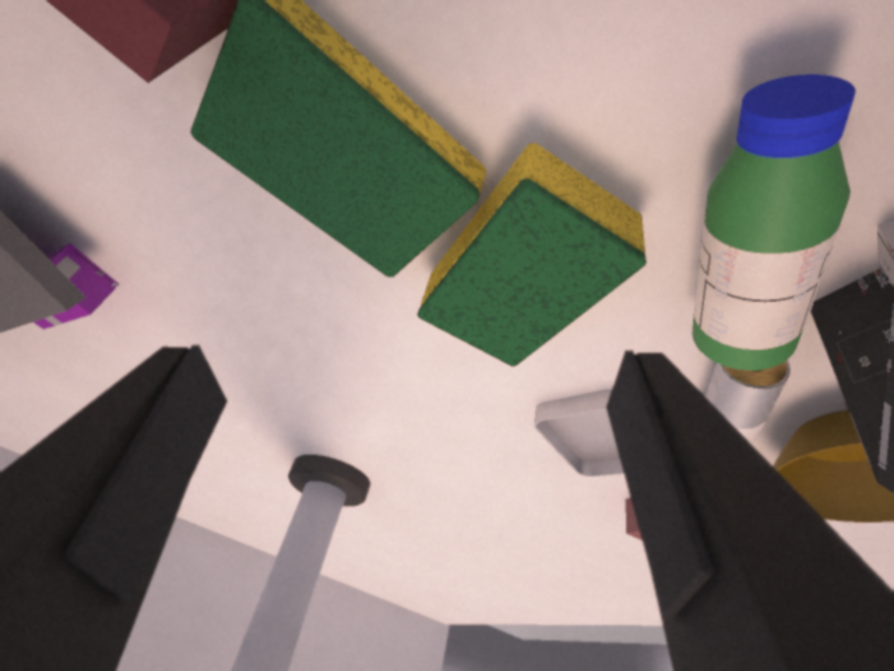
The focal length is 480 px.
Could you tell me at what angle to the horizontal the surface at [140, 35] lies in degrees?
About 0 deg.
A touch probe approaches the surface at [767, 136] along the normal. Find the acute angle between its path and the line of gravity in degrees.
About 38 deg.
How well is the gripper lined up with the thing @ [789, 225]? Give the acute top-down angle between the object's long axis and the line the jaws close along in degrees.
About 74 deg.
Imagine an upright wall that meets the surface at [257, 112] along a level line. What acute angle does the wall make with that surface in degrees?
About 90 deg.
